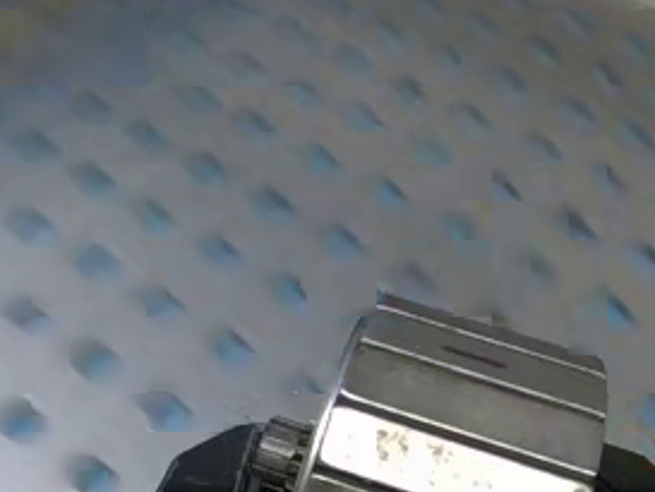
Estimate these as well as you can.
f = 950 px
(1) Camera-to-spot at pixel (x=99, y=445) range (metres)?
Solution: Approx. 0.130 meters
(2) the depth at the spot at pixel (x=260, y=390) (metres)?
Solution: Approx. 0.139 meters
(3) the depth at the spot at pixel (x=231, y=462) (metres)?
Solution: Approx. 0.084 meters
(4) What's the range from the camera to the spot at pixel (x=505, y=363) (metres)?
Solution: Approx. 0.085 meters
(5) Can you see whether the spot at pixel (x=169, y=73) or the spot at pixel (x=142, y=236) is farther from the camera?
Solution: The spot at pixel (x=169, y=73)
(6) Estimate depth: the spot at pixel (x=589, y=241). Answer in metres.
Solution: Approx. 0.168 meters
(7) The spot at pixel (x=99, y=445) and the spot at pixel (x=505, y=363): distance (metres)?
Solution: Approx. 0.068 meters
